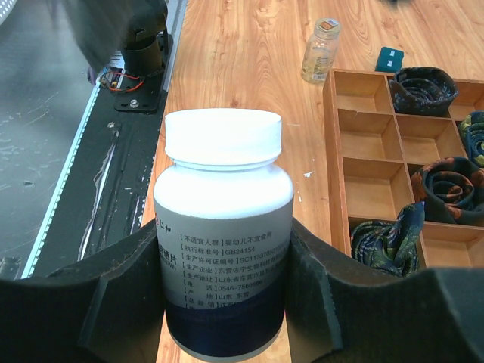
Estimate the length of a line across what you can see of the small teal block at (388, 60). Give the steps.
True size: about 4.1 cm
Edges: (378, 58), (402, 64)
Size in pixels = sqrt((402 - 378)^2 + (64 - 58)^2) = 25 px
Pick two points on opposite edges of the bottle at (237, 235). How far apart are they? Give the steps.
True size: about 4.5 cm
Edges: (158, 235), (290, 235)
Size in pixels = 290 - 158 = 132 px
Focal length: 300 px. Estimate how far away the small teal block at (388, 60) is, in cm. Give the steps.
Distance from the camera = focal length * true size / size in pixels = 300 * 4.1 / 25 = 49.2 cm
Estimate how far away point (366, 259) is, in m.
0.307
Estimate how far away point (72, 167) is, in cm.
42.1
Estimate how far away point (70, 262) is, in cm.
35.5
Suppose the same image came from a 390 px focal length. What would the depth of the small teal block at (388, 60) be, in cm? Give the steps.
Distance from the camera = focal length * true size / size in pixels = 390 * 4.1 / 25 = 64.0 cm
